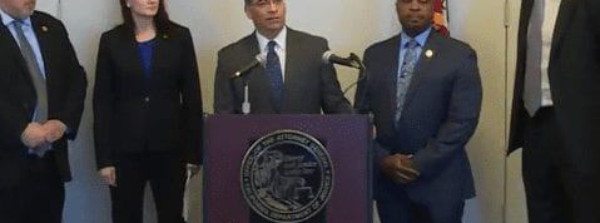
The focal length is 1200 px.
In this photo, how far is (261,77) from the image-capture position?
4782mm

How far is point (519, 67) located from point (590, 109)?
0.34m

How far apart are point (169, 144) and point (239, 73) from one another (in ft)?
3.11

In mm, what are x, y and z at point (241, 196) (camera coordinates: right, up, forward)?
(-203, -291, 4144)

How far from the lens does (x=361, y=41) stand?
18.8 feet

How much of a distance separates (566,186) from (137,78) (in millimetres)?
1786

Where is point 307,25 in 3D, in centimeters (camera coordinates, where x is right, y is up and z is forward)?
(4, 41, 574)

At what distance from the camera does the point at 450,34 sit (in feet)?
18.4

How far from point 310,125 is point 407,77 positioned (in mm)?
747

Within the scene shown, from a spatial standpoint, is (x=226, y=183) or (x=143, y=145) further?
(x=143, y=145)

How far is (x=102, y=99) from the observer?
5.00 metres

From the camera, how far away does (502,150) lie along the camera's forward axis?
18.8 feet

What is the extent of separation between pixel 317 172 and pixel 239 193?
278 millimetres

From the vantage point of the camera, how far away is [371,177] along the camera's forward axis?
13.6 ft

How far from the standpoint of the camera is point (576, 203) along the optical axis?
4.44 metres

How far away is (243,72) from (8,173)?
1058 mm

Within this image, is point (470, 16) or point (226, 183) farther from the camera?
point (470, 16)

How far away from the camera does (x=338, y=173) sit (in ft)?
13.6

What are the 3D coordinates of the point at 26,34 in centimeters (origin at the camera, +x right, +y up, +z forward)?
(-106, 30, 467)

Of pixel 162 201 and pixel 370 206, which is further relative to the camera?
pixel 162 201

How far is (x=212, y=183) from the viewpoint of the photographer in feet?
13.6
